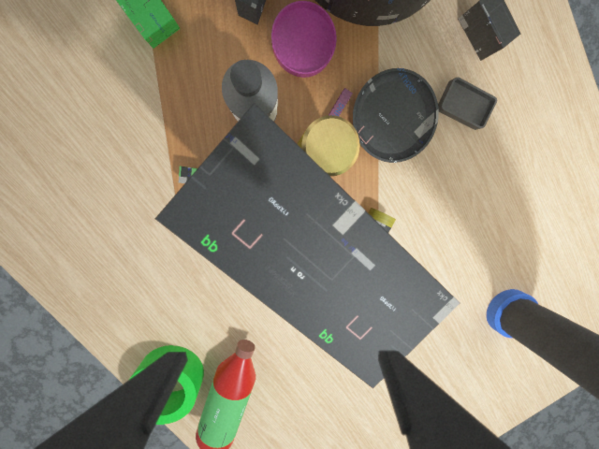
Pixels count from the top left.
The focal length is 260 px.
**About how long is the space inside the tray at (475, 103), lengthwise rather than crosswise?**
About 7.6 cm

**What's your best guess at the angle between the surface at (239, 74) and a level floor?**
About 0 deg

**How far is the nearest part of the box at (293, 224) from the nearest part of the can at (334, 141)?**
About 1.1 cm

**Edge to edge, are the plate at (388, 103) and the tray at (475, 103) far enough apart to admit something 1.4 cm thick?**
No

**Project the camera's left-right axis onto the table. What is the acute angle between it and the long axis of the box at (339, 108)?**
About 59 deg

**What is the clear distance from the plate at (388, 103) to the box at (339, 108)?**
About 0.8 cm

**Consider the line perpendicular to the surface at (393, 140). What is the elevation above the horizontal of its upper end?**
About 90 deg

